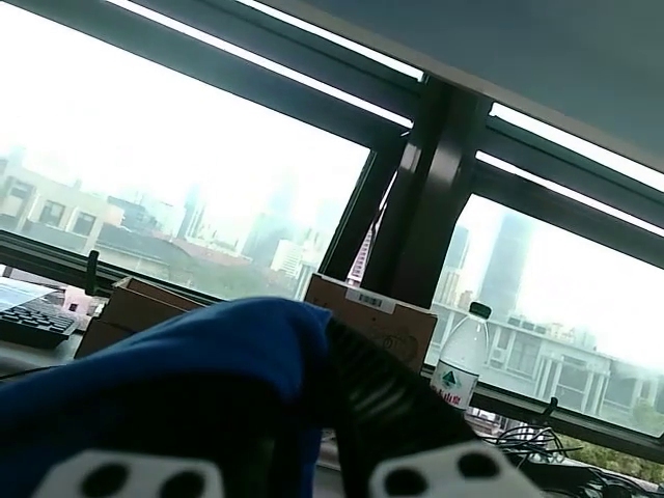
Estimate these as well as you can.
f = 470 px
<question>Please tell me the depth of pixel x=177, y=200 as seen from the camera. Tell me briefly.</question>
<answer>Pixel x=177, y=200 sits about 0.988 m away.</answer>
<question>What's the distance to pixel x=494, y=165 from the camera position? Tell me briefly.</question>
<answer>Its depth is about 1.025 m.</answer>
<question>How distant is pixel x=646, y=437 from pixel x=528, y=204? Tell me briefly.</question>
<answer>Roughly 0.665 m.</answer>
<question>How far is pixel x=646, y=437 from me, looking through this camera? Tell me briefly.</question>
<answer>It's roughly 1.152 m from the lens.</answer>
